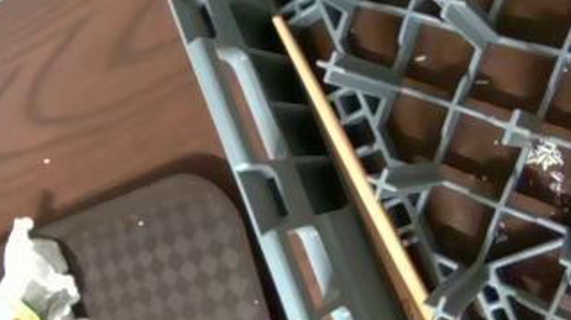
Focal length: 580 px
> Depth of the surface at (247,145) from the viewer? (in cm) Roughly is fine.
26
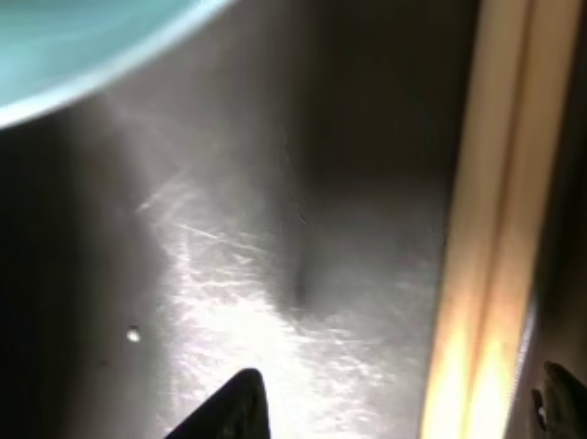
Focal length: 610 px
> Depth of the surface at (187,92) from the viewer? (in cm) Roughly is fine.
10
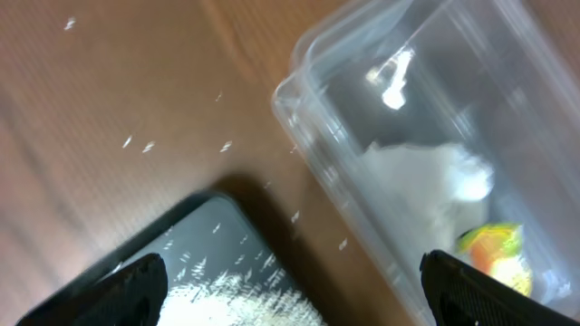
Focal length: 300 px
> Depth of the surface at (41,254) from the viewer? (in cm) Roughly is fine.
25
